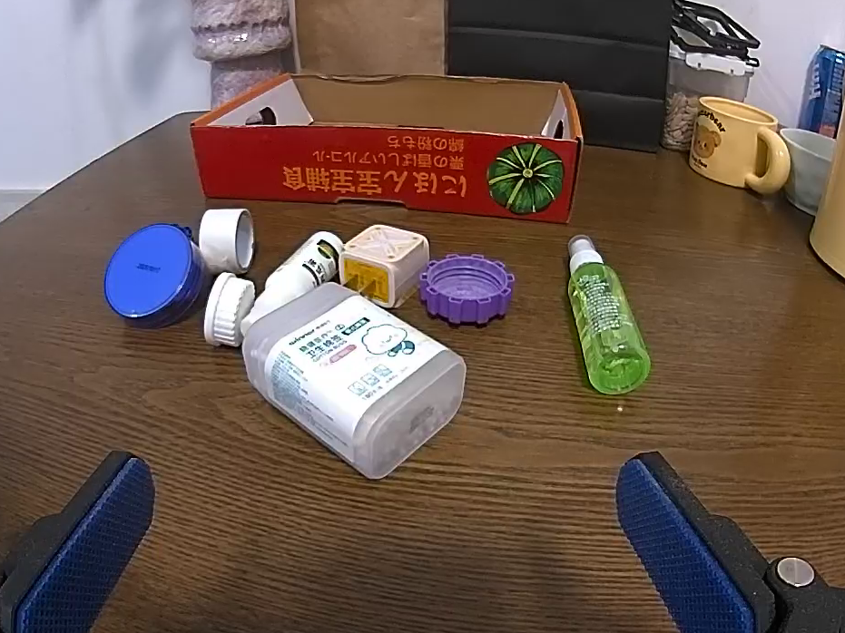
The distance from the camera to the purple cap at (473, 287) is 31.5cm.
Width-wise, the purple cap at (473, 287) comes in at 5.2cm.
